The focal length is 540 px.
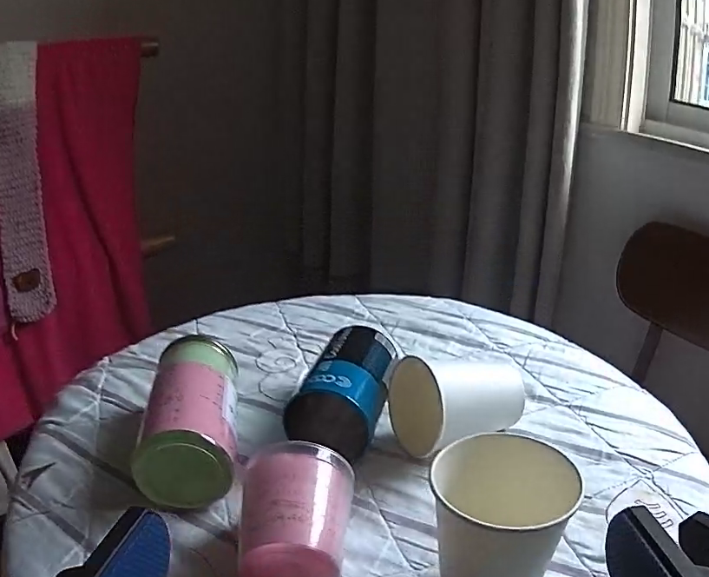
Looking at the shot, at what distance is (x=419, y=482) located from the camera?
34.8 centimetres

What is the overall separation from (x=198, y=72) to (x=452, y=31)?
29.80 inches

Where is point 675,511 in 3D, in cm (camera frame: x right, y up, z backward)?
(22.6, -15.1, -30.3)

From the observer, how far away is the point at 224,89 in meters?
1.449

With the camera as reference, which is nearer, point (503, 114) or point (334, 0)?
point (503, 114)

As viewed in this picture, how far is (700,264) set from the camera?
2.444 ft

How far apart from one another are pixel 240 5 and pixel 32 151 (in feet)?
2.609

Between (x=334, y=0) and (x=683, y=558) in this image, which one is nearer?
(x=683, y=558)

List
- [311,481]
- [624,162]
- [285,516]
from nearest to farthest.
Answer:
[285,516] → [311,481] → [624,162]

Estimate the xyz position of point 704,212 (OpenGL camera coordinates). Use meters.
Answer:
(0.619, 0.156, -0.806)

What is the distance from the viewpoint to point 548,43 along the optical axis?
33.00 inches

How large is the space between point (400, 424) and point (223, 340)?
0.781 feet

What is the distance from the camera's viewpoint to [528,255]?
3.232 feet

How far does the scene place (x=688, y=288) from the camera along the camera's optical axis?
76.1 centimetres

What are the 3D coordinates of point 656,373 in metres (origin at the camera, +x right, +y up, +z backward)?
(0.570, -0.146, -0.887)

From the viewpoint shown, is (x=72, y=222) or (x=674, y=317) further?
(x=72, y=222)

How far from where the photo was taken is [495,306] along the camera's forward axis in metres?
1.074

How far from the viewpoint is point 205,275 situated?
154.2 cm

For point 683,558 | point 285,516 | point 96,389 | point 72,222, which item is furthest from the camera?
point 72,222

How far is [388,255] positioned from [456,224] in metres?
0.237

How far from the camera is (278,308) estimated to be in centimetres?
62.3

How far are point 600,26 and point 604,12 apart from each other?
0.031 meters

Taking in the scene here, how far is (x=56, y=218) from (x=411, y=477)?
96.2 cm
